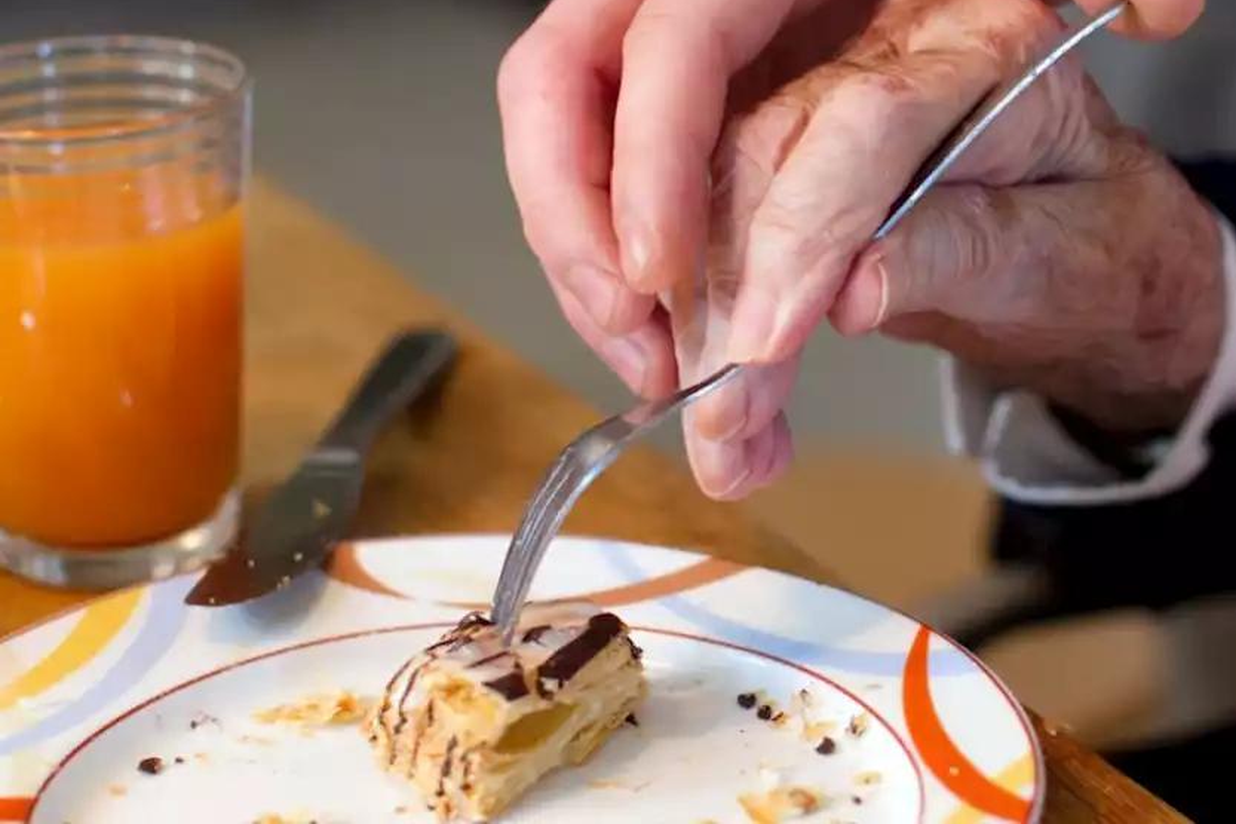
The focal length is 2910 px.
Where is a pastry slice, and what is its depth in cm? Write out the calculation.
Pixel: (506, 707)
Edge pixels: (382, 763), (635, 646)
Span in pixels = sqrt((635 - 382)**2 + (763 - 646)**2) = 279 px
Real span ~ 6.0 cm
Distance from the camera = focal length * real span / span in pixels = 2910 * 6.0 / 279 = 62.6 cm
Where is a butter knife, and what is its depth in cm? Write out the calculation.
Pixel: (325, 478)
Edge pixels: (221, 606), (442, 330)
Span in pixels = sqrt((442 - 221)**2 + (606 - 330)**2) = 354 px
Real span ~ 8.9 cm
Distance from the camera = focal length * real span / span in pixels = 2910 * 8.9 / 354 = 73.2 cm
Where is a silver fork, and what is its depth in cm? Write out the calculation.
Pixel: (653, 412)
Edge pixels: (494, 588), (1121, 0)
Span in pixels = sqrt((1121 - 494)**2 + (588 - 0)**2) = 860 px
Real span ~ 19.7 cm
Distance from the camera = focal length * real span / span in pixels = 2910 * 19.7 / 860 = 66.7 cm
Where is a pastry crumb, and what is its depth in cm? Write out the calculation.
Pixel: (318, 710)
Edge pixels: (252, 716), (367, 707)
Span in pixels = sqrt((367 - 252)**2 + (716 - 707)**2) = 115 px
Real span ~ 2.5 cm
Distance from the camera = focal length * real span / span in pixels = 2910 * 2.5 / 115 = 63.3 cm
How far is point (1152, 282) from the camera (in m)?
0.771
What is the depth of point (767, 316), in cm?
64.9
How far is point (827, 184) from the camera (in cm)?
64.6
